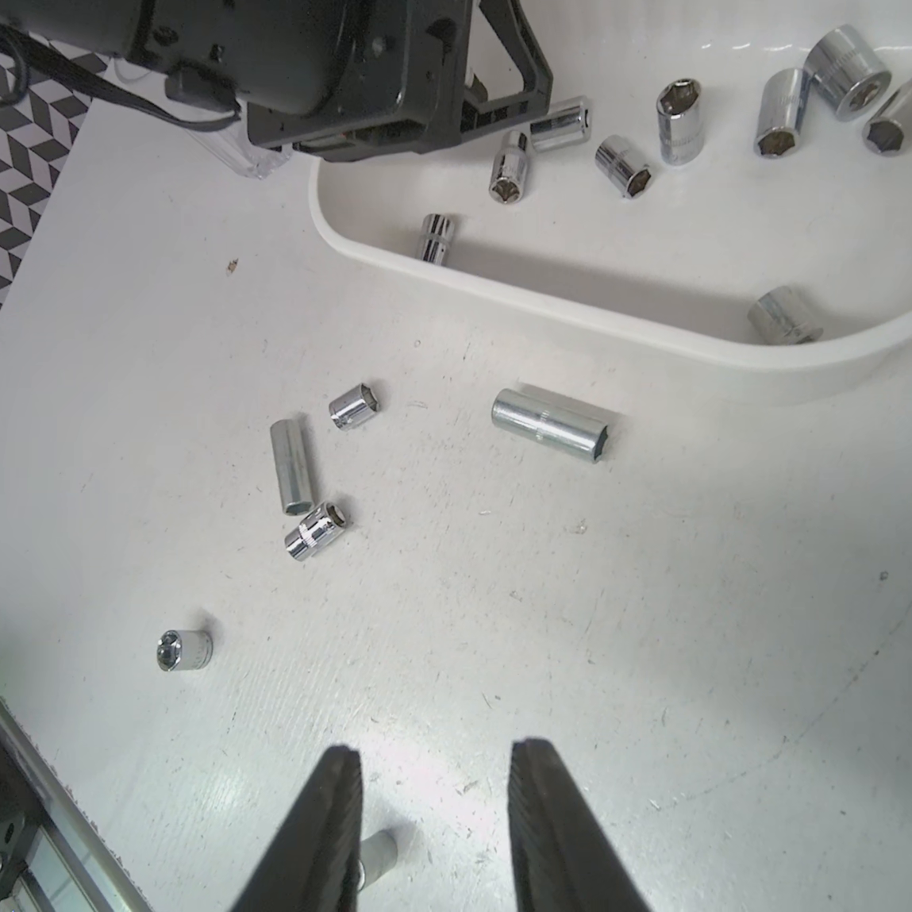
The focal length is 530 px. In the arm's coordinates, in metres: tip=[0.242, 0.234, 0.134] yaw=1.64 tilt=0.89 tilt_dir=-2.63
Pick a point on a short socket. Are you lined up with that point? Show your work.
Short socket: at (375, 854)
Spot straight below the gripper: (556, 700)
Error right in the picture ~ -0.073 m
Error up in the picture ~ -0.056 m
Picture right, in the arm's axes = (cos(yaw), sin(yaw)) = (cos(1.64), sin(1.64)) = (-0.069, 0.998)
Picture up, in the arm's axes = (-sin(yaw), cos(yaw)) = (-0.998, -0.069)
Move = error right * picture right + error up * picture up = -0.073 * (-0.069, 0.998) + (-0.056) * (-0.998, -0.069) = (0.061, -0.069) m
Goal = tip + move = (0.242, 0.234) + (0.061, -0.069) = (0.303, 0.165) m
Length of the move = sqrt(0.061**2 + (-0.069)**2) = 0.092 m
Lined up (within 0.02 m)? 0.092 >= 0.02, so no
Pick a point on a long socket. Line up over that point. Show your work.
Long socket: at (552, 422)
Spot straight below the gripper: (556, 700)
Error right in the picture ~ 0.010 m
Error up in the picture ~ 0.098 m
Picture right, in the arm's axes = (cos(yaw), sin(yaw)) = (cos(1.64), sin(1.64)) = (-0.069, 0.998)
Picture up, in the arm's axes = (-sin(yaw), cos(yaw)) = (-0.998, -0.069)
Move = error right * picture right + error up * picture up = 0.010 * (-0.069, 0.998) + 0.098 * (-0.998, -0.069) = (-0.098, 0.003) m
Goal = tip + move = (0.242, 0.234) + (-0.098, 0.003) = (0.144, 0.237) m
Length of the move = sqrt((-0.098)**2 + 0.003**2) = 0.098 m
Lined up to begin with (within 0.02 m)? 0.098 >= 0.02, so no
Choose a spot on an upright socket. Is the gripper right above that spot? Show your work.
Upright socket: at (183, 652)
Spot straight below the gripper: (556, 700)
Error right in the picture ~ -0.184 m
Error up in the picture ~ 0.013 m
Picture right, in the arm's axes = (cos(yaw), sin(yaw)) = (cos(1.64), sin(1.64)) = (-0.069, 0.998)
Picture up, in the arm's axes = (-sin(yaw), cos(yaw)) = (-0.998, -0.069)
Move = error right * picture right + error up * picture up = -0.184 * (-0.069, 0.998) + 0.013 * (-0.998, -0.069) = (0.000, -0.185) m
Goal = tip + move = (0.242, 0.234) + (0.000, -0.185) = (0.242, 0.049) m
Length of the move = sqrt(0.000**2 + (-0.185)**2) = 0.185 m
Lined up (within 0.02 m)? 0.185 >= 0.02, so no
